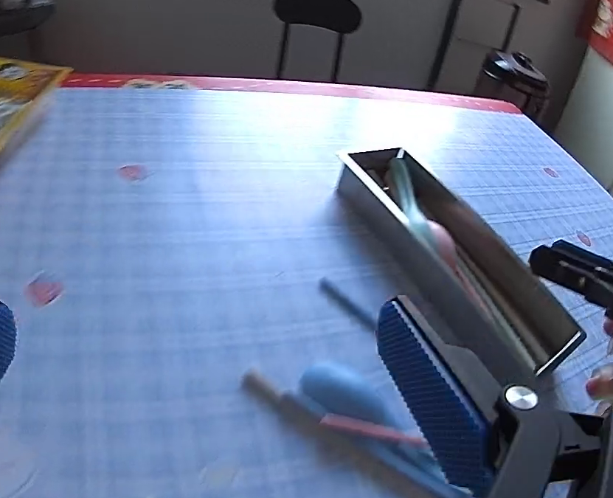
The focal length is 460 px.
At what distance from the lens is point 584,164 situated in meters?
1.79

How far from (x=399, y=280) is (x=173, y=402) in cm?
21.9

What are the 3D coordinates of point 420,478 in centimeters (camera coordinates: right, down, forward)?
(8.2, 14.9, 26.5)

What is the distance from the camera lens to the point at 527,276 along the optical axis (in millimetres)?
382

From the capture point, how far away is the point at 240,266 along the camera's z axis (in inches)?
14.10

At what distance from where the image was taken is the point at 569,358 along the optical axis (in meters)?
0.37

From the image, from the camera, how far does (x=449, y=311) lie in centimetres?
36.4

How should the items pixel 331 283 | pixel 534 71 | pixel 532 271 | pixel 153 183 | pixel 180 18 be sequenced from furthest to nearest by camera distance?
pixel 534 71, pixel 180 18, pixel 153 183, pixel 331 283, pixel 532 271

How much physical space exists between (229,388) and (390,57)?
1.48m

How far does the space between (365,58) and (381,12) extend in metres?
0.17

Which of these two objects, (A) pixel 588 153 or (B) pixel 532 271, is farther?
(A) pixel 588 153

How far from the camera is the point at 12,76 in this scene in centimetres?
40.3

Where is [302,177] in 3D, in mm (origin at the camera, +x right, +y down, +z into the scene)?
(-3, -74, 470)

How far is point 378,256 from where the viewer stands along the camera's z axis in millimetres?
412

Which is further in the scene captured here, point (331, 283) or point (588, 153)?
point (588, 153)

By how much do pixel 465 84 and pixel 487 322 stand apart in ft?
5.40

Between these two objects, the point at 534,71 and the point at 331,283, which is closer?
the point at 331,283

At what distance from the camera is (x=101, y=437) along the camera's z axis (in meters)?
0.23

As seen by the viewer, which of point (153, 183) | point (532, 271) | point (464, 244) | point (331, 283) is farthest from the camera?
point (464, 244)

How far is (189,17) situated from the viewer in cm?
114.2

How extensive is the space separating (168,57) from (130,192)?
0.99 m

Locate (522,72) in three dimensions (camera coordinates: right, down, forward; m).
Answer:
(0.759, -0.541, 1.329)

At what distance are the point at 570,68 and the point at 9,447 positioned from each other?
243.1 cm
